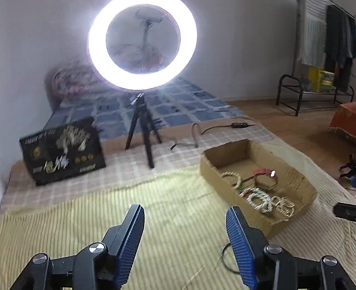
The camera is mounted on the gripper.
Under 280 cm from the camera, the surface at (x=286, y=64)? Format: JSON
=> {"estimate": true}
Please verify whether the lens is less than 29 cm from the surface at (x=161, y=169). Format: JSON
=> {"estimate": false}
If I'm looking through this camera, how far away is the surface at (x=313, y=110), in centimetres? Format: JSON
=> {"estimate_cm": 197.9}
